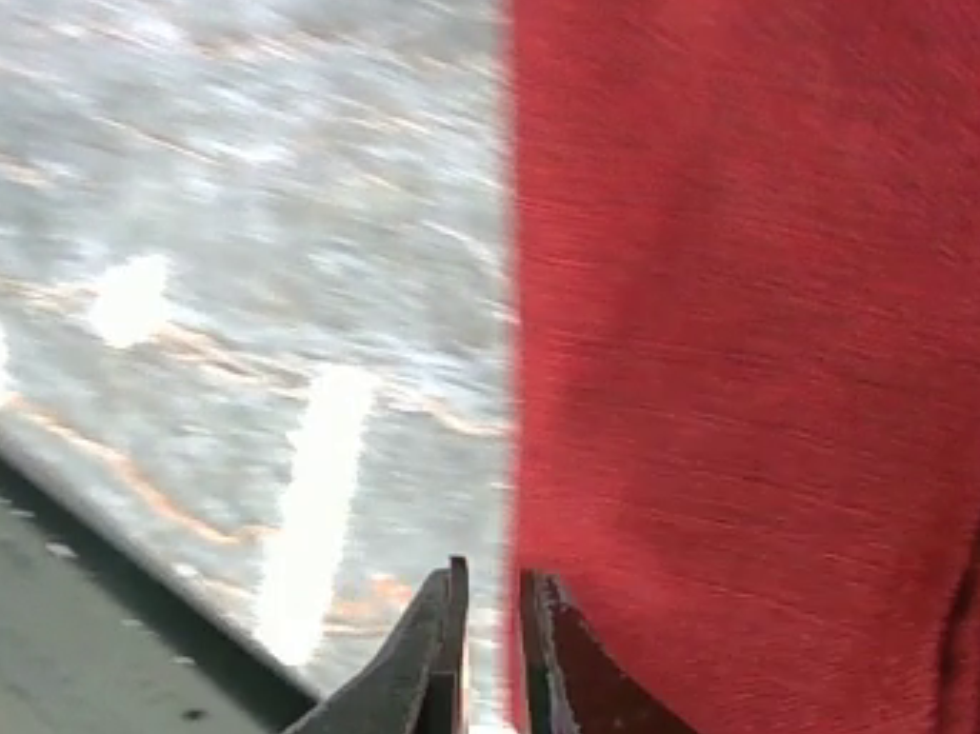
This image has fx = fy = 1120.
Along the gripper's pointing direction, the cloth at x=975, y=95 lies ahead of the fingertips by 2.8cm.
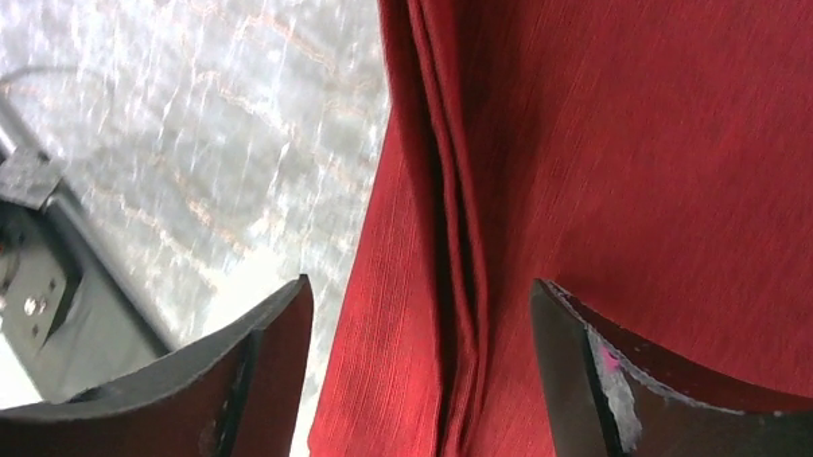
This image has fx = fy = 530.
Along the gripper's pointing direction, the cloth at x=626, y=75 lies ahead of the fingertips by 4.1cm.
